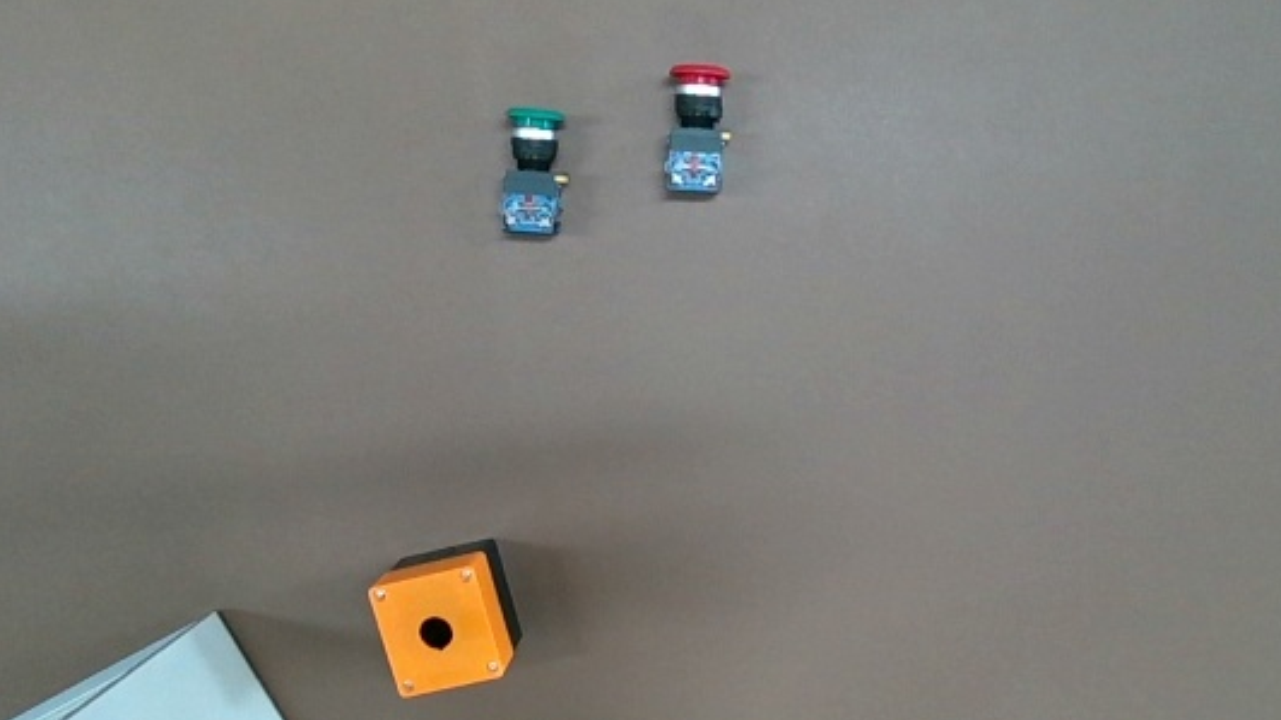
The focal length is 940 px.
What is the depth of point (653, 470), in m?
0.65
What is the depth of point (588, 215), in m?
0.62
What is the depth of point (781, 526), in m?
0.65
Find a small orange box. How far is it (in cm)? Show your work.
Pixel: (441, 603)
Edge pixels: (428, 554), (465, 684)
Apparent size = sqrt((465 - 428)^2 + (684 - 554)^2) = 135 px
True size ≈ 8.8 cm
Distance from the camera = focal length * true size / apparent size = 940 * 8.8 / 135 = 61.3 cm
